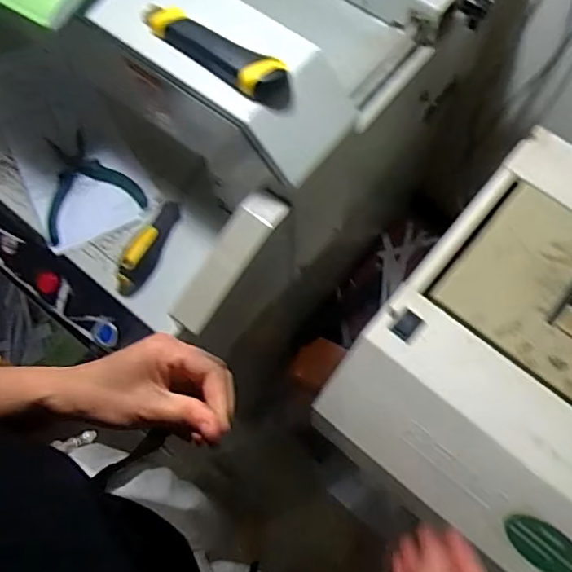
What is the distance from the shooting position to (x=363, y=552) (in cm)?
130.5

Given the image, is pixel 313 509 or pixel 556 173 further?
pixel 313 509

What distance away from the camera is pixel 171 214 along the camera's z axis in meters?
0.641

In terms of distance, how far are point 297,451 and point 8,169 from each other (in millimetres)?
928

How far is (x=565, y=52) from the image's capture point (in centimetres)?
91.0

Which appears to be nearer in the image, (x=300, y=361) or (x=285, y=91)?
(x=285, y=91)

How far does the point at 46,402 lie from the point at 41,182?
1.232 ft

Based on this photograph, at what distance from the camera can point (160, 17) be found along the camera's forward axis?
49.9cm

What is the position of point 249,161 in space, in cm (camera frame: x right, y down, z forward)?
(-4.0, -13.8, 62.1)

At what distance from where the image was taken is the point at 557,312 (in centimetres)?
57.8

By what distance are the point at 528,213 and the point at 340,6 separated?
15.65 inches

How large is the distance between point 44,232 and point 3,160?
0.378 ft

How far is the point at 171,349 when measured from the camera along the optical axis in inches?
15.36

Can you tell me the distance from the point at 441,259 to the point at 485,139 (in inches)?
23.50

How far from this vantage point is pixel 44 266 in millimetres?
709

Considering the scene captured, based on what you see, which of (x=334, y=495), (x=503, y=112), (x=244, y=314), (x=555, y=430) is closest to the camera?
(x=555, y=430)

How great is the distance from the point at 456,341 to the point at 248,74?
32.9 cm

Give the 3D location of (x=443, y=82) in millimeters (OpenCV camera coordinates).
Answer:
(253, -327, 901)

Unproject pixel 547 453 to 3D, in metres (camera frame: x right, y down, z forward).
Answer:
(0.248, 0.159, 0.533)

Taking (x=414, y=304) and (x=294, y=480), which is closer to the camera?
(x=414, y=304)

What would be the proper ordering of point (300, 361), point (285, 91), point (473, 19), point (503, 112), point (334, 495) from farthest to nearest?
point (334, 495) → point (300, 361) → point (503, 112) → point (473, 19) → point (285, 91)

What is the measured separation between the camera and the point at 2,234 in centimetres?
70.8

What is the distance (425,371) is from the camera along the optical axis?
1.836 feet
